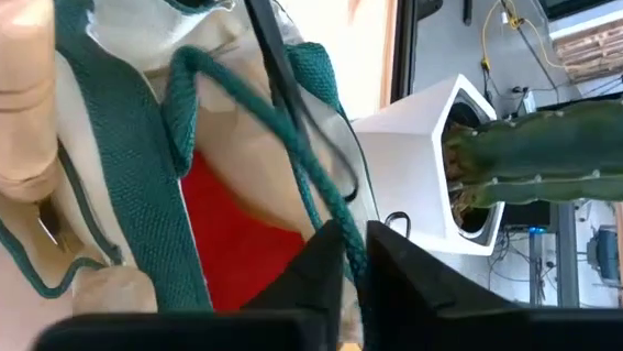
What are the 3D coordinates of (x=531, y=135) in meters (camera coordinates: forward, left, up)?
(0.223, -0.142, 0.026)

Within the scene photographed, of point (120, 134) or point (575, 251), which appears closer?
point (120, 134)

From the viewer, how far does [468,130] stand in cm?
26.3

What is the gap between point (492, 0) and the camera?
320.9 cm

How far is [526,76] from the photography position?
3684mm

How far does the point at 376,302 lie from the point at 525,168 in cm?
18.5

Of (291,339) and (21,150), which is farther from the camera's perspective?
(21,150)

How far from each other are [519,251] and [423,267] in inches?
124.47

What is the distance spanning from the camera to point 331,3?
15.04 inches

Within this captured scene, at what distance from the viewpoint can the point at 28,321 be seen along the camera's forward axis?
0.191 meters

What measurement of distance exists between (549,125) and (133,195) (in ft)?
0.760

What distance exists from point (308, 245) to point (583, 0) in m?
5.168

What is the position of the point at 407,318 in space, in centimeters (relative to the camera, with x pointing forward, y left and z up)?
(6.9, -1.9, -2.8)

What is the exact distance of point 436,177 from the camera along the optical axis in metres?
0.228

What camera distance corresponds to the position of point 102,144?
103mm

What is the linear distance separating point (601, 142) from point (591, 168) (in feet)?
0.051

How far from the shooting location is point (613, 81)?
3498 millimetres

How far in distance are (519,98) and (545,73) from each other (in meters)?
1.106

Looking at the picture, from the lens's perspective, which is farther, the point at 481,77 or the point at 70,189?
the point at 481,77

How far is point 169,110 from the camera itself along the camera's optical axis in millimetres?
111

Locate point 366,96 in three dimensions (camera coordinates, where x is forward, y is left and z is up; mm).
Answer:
(411, -64, 92)

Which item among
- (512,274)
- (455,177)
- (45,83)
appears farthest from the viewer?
(512,274)

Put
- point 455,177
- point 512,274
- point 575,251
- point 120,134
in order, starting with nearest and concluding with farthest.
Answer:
point 120,134
point 455,177
point 575,251
point 512,274
